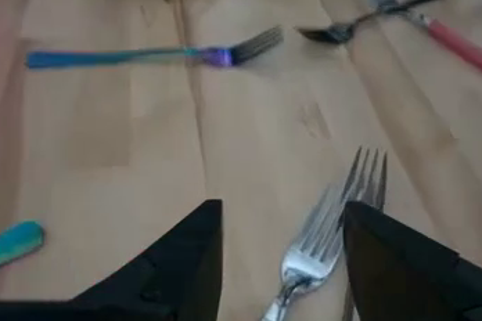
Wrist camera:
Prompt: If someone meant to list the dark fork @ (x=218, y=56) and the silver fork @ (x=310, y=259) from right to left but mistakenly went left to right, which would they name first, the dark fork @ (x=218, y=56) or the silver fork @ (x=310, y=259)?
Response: the dark fork

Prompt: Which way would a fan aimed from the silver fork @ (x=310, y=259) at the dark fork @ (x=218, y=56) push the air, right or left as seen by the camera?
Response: left

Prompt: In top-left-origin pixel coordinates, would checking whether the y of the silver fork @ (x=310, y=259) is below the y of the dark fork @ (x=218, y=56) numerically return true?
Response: no

